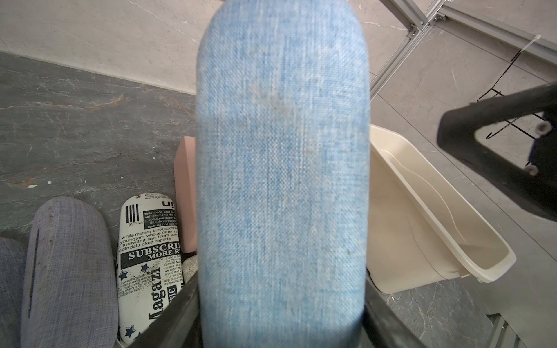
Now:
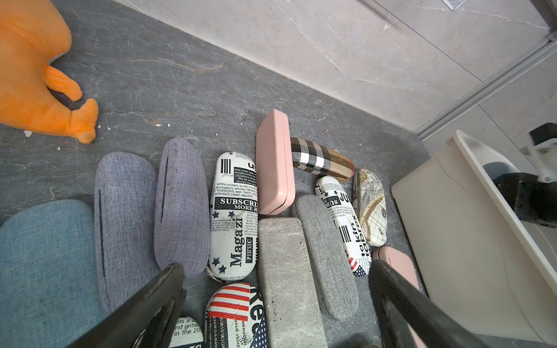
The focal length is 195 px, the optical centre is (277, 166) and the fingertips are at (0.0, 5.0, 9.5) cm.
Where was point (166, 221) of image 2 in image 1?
[36, 315]
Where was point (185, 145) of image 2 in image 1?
[67, 205]
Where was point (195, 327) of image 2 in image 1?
out of view
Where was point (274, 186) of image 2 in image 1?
[192, 219]
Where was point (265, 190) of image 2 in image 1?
[186, 225]
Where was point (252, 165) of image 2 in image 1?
[168, 202]
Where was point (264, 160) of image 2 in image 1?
[182, 193]
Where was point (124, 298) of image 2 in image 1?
out of view
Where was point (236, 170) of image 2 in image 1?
[147, 214]
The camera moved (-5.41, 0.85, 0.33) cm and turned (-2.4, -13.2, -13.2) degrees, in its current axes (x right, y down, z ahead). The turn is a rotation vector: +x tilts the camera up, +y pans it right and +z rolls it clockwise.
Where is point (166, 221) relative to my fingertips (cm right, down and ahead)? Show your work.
Match in image 1: (36, 315)
Lens distortion: small
With the camera's turn undone = (36, 315) rotated by (2.4, 13.2, 13.2) degrees = (110, 233)
Parallax in x = 110 - 166 = -56 px
Pixels from centre = 110 - 277 = -167 px
Depth = (focal length * move right - pixels from centre * move ahead) / parallax = (195 * (-5.41) - (-167) * 0.33) / (-56) = (-1054.95 - (-55.11)) / (-56) = -999.84 / (-56) = 17.9 cm
Right of the camera ≈ -10.3 cm
Down from the camera ≈ 4.8 cm
Offset = (right, down, depth) - fingertips = (-10.3, 4.8, 17.9) - (0.0, 5.0, 9.5) = (-10.3, -0.2, 8.4) cm
Between the fingers? no
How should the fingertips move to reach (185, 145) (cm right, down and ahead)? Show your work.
Match in image 1: (67, 205)
Lens distortion: small
With the camera's turn undone = (67, 205) rotated by (2.4, 13.2, 13.2) degrees = (144, 155)
Parallax in x = 144 - 185 = -41 px
Pixels from centre = 144 - 277 = -133 px
Depth = (focal length * move right - pixels from centre * move ahead) / parallax = (195 * (-5.41) - (-133) * 0.33) / (-41) = (-1054.95 - (-43.89)) / (-41) = -1011.06 / (-41) = 24.7 cm
Right of the camera ≈ -11.7 cm
Down from the camera ≈ -2.5 cm
Offset = (right, down, depth) - fingertips = (-11.7, -2.5, 24.7) - (0.0, 5.0, 9.5) = (-11.7, -7.5, 15.2) cm
Between the fingers? no
